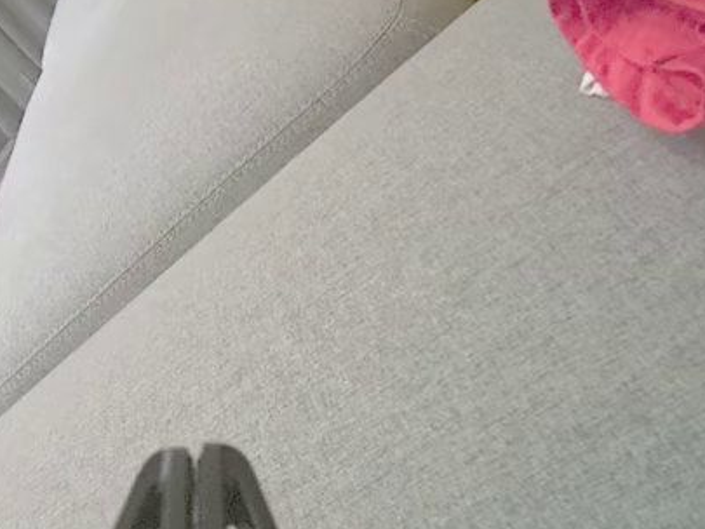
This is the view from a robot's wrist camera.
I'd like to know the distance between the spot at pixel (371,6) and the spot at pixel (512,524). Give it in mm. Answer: 515 millimeters
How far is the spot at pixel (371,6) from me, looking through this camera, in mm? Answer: 661 millimeters
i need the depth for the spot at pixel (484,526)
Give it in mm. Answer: 212 millimeters
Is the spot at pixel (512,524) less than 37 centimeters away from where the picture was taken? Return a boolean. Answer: true
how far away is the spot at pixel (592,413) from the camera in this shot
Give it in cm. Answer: 21.7 centimeters
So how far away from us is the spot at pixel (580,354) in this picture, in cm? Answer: 23.2 centimeters
